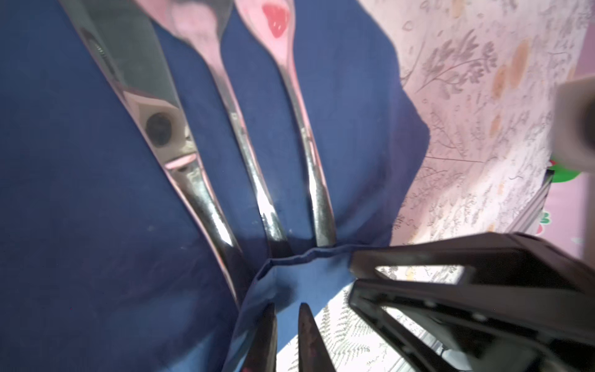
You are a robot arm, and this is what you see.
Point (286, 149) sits 8.8 cm from the camera.
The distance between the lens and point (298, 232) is 10.4 cm.
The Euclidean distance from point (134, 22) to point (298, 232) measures 9.0 cm.
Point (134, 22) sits 5.5 cm from the camera.
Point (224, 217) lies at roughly 8.2 cm from the camera.
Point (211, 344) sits 9.5 cm from the camera.
